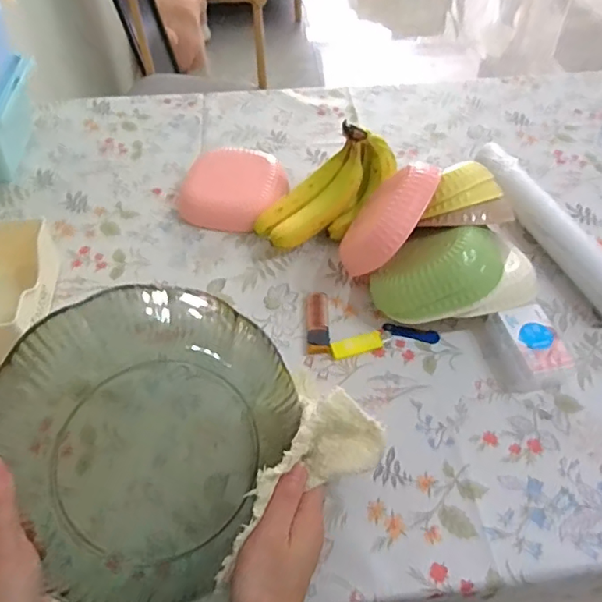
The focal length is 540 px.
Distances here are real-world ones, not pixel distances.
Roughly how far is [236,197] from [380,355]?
0.290 m

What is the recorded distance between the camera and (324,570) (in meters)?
0.441

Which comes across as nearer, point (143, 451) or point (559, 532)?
point (559, 532)

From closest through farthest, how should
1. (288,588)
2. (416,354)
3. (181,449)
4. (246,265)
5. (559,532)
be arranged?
(288,588)
(559,532)
(181,449)
(416,354)
(246,265)

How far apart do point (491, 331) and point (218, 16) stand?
2.547m

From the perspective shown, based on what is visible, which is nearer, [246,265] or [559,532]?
[559,532]

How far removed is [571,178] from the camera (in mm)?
778

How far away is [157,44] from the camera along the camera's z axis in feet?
6.889

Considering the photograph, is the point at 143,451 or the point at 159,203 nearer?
the point at 143,451

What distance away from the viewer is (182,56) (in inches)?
91.81

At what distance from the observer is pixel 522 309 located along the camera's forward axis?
56.8cm

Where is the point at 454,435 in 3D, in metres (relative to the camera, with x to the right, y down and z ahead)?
(0.149, 0.129, 0.513)

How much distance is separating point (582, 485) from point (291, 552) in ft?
0.926

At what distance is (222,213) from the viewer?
71.1cm

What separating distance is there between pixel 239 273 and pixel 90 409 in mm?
225

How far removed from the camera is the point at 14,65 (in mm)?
784

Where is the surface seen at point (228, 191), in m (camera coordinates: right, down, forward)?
(-0.093, -0.143, 0.707)

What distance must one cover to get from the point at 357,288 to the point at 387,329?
0.235ft

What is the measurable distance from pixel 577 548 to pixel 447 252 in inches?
11.38

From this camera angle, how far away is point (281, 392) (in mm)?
466

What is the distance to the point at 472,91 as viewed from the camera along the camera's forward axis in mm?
935

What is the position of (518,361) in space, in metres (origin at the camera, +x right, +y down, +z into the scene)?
(0.221, 0.061, 0.536)

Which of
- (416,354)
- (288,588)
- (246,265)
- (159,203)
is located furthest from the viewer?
(159,203)
